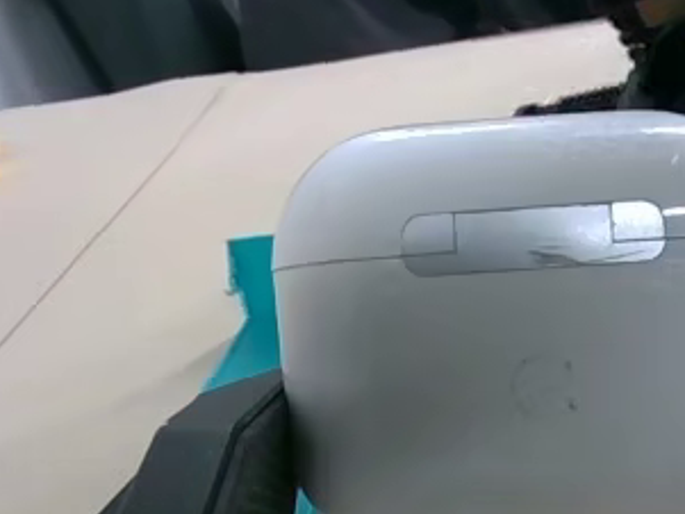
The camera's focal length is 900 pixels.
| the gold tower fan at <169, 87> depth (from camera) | not in this picture |
